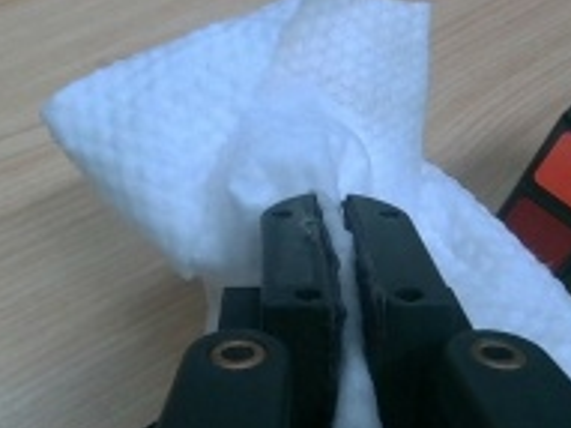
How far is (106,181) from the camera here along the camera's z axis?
0.316 ft

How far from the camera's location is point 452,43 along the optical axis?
0.211 m

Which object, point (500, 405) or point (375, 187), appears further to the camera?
point (375, 187)

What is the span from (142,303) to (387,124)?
0.071m

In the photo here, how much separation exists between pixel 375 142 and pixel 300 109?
14 mm

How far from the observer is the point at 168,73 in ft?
0.327

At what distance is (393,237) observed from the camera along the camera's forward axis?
0.287 ft

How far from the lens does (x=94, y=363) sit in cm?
13.6

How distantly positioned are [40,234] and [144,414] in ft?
0.169

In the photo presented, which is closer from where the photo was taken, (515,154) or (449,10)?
(515,154)

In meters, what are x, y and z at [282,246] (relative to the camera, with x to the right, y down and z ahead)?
(0.000, 0.004, 0.084)

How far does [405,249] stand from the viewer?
0.085 meters

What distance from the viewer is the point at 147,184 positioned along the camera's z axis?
95 millimetres

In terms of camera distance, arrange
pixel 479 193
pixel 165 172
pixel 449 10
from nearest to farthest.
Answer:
pixel 165 172 < pixel 479 193 < pixel 449 10

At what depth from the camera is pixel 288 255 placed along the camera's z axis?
3.23 inches

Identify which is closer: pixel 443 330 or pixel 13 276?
pixel 443 330

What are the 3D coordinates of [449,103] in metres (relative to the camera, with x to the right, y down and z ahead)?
(0.049, -0.033, 0.195)

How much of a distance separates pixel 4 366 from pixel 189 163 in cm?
7.1

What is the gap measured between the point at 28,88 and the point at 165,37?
0.144 ft

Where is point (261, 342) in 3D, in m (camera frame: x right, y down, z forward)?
(-0.003, 0.014, 0.070)

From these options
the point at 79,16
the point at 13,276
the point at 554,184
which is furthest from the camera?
the point at 79,16

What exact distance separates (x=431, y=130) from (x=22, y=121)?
0.114 m

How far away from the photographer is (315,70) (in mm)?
107
